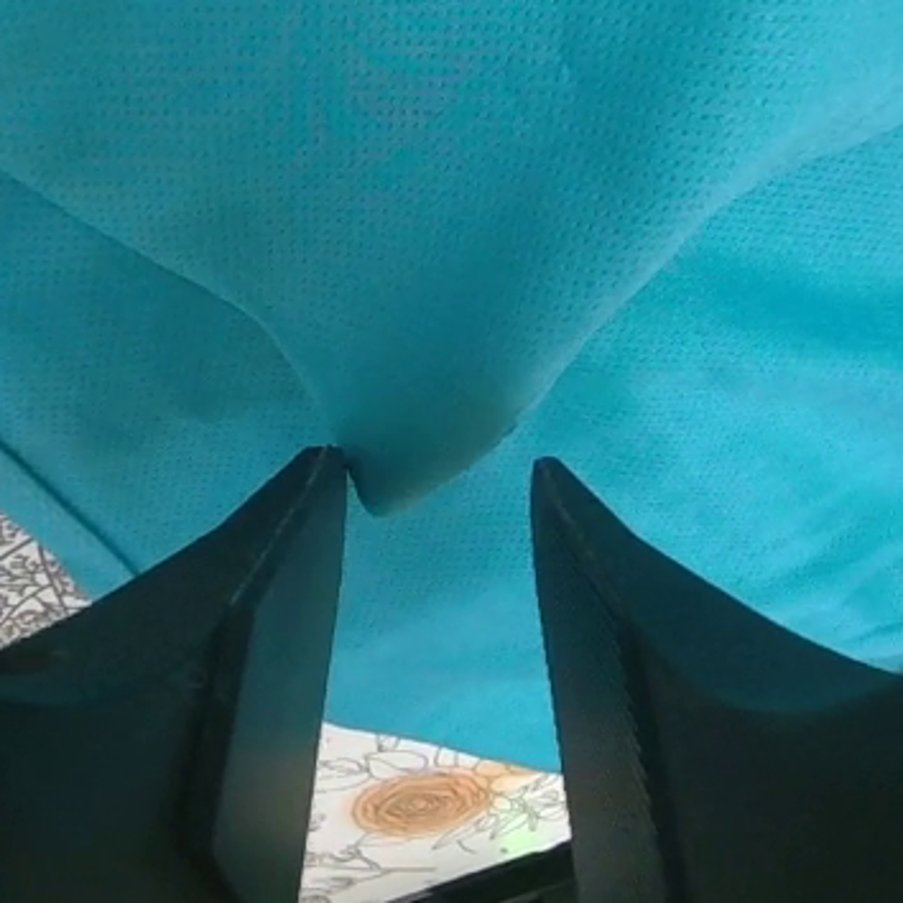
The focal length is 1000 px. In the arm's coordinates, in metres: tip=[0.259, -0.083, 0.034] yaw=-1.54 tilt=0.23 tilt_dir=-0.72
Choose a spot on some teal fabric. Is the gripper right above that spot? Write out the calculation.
Teal fabric: at (751, 123)
Going straight down, the gripper lands at: (425, 450)
Error right in the picture ~ 0.039 m
Error up in the picture ~ 0.055 m
Picture right, in the arm's axes = (cos(yaw), sin(yaw)) = (cos(-1.54), sin(-1.54)) = (0.031, -1.000)
Picture up, in the arm's axes = (-sin(yaw), cos(yaw)) = (1.000, 0.031)
Move = error right * picture right + error up * picture up = 0.039 * (0.031, -1.000) + 0.055 * (1.000, 0.031) = (0.056, -0.037) m
Goal = tip + move = (0.259, -0.083) + (0.056, -0.037) = (0.315, -0.120) m
Distance to move = sqrt(0.056**2 + (-0.037)**2) = 0.067 m
Lined up (within 0.02 m)? 0.067 >= 0.02, so no
